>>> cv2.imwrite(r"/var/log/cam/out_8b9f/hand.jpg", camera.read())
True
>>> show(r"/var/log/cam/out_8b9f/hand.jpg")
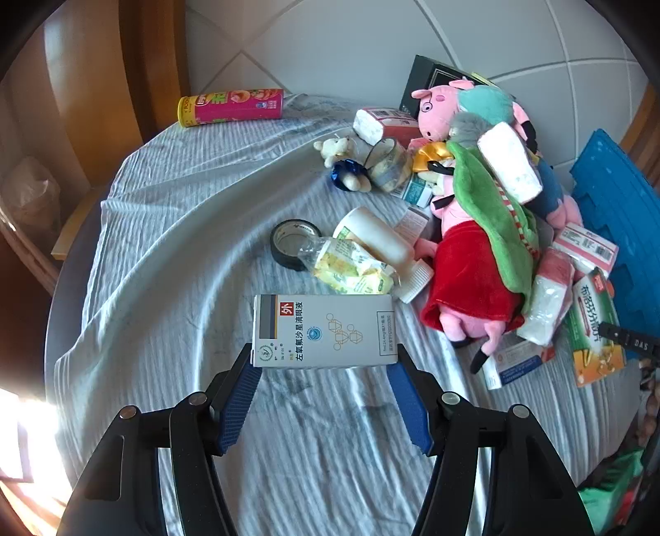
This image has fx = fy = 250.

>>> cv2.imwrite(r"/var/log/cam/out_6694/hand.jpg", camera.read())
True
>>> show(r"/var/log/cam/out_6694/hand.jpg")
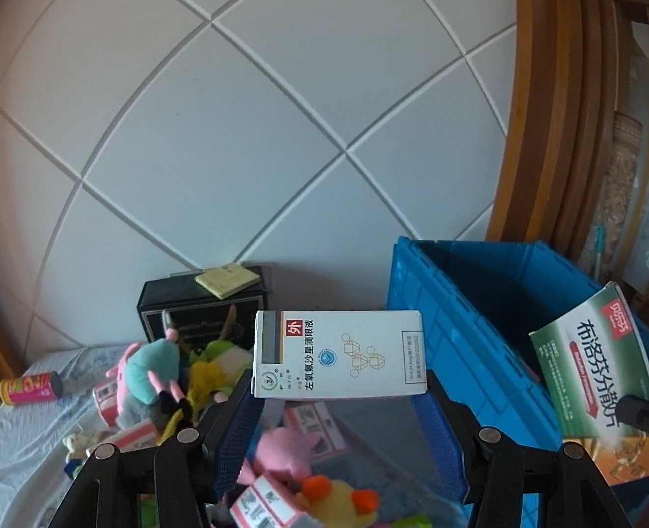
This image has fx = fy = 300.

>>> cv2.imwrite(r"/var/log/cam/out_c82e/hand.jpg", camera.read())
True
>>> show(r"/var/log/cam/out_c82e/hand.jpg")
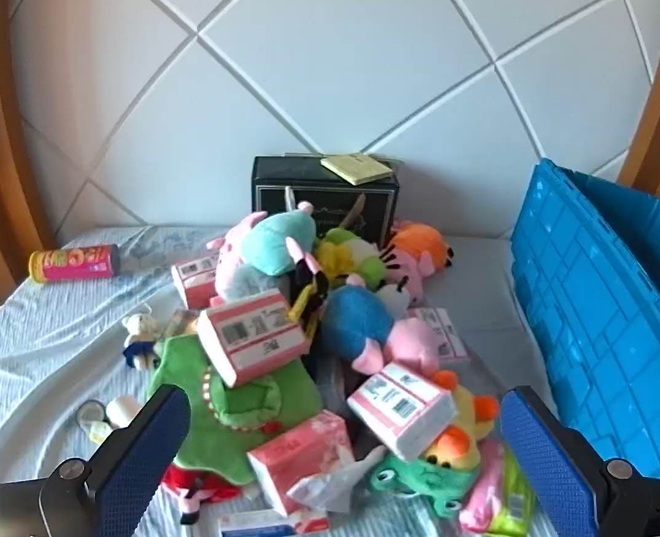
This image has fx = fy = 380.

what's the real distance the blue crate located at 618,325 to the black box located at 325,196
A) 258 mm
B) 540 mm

B

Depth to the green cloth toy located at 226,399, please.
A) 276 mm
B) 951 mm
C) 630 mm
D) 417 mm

D

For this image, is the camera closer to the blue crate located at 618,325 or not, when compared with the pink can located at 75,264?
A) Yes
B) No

A

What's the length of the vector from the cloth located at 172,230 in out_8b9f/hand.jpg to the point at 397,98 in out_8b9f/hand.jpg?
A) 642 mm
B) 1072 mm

A

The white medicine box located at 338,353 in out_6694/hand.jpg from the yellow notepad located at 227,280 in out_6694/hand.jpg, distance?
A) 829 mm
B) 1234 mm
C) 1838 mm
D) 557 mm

D

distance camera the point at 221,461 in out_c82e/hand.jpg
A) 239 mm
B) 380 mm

B

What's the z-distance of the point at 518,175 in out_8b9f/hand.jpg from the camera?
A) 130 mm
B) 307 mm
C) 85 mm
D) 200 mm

D

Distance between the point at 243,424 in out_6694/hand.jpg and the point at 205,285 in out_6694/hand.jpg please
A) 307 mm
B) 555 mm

B

